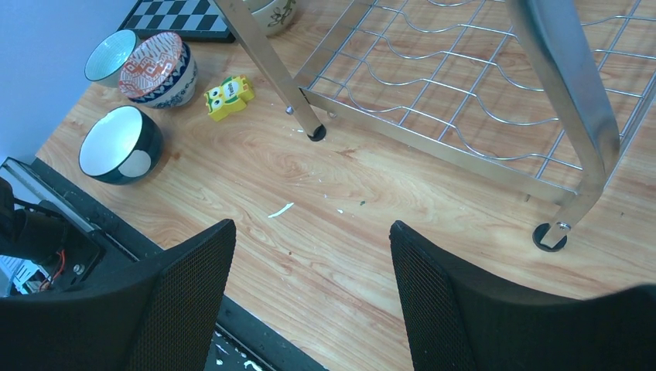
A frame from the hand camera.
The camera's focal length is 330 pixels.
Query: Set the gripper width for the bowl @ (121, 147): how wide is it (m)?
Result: 0.105 meters
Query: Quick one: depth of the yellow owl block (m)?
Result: 0.469 meters
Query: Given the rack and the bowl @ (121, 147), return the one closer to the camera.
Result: The rack
